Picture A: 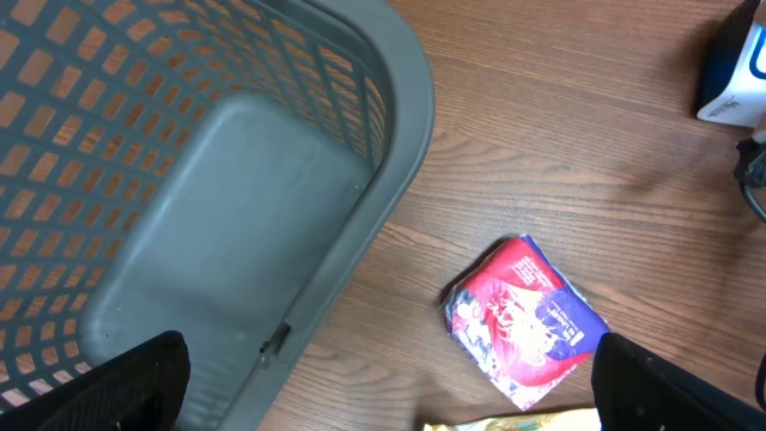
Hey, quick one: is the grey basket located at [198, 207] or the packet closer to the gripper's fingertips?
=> The packet
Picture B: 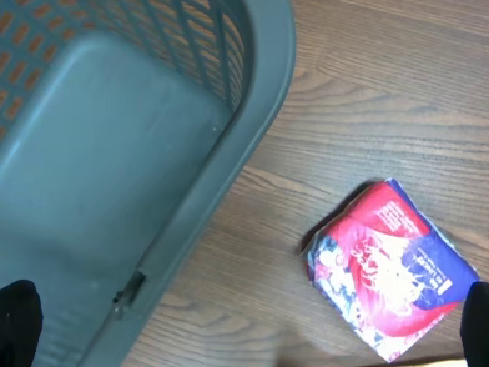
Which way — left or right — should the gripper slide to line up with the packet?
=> Right
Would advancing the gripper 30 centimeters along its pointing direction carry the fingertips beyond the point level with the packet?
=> Yes
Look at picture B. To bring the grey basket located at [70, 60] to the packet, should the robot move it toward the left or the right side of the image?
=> Right
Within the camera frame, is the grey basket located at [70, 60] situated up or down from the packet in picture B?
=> Up
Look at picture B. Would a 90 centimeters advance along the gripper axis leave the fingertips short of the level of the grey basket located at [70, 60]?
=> No
